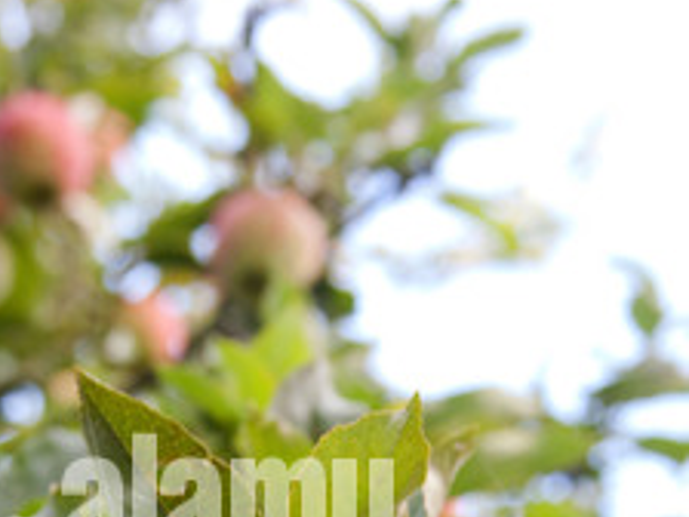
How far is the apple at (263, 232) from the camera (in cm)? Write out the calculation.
Endpoints: (213, 238), (329, 238)
True span ≈ 6.4 cm
Span in pixels = 329 − 213 = 116 px
Focal length ≈ 3310 px
Depth = focal length × true span ÷ span in pixels = 3310 × 6.4 ÷ 116 = 182.6 cm
